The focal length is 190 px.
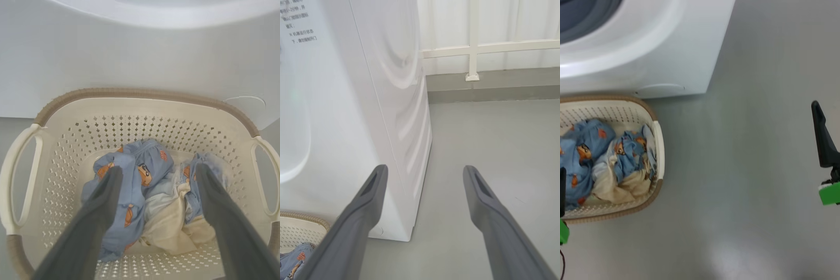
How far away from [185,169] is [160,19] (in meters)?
0.197

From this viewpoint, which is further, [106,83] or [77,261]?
[106,83]

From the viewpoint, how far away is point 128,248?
0.296 m

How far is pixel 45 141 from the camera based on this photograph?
243 mm

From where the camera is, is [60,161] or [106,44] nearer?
[106,44]

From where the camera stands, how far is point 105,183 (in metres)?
0.096

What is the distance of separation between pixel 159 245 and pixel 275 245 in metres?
0.151

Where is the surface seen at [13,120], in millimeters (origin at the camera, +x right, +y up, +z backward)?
(-235, 36, -386)

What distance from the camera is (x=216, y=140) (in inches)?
12.32

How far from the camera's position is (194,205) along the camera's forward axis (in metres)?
0.250

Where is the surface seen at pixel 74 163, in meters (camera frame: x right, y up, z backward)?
(-0.100, -0.037, -0.309)

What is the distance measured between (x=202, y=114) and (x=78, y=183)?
225 mm

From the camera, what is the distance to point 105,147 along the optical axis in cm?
36.0

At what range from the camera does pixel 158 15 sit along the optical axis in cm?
19.1

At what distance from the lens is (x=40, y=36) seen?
0.210m

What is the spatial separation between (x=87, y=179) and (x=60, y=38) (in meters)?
0.220

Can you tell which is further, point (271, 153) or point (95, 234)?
point (271, 153)

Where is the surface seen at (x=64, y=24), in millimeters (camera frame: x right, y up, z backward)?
(-72, 112, -197)

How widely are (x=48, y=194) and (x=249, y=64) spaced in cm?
29.9

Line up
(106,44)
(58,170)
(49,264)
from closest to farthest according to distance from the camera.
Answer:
(49,264) → (106,44) → (58,170)

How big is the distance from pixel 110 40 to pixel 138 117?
0.121 m

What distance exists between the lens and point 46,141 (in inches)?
9.57

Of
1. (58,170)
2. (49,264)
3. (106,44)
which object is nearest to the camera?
(49,264)
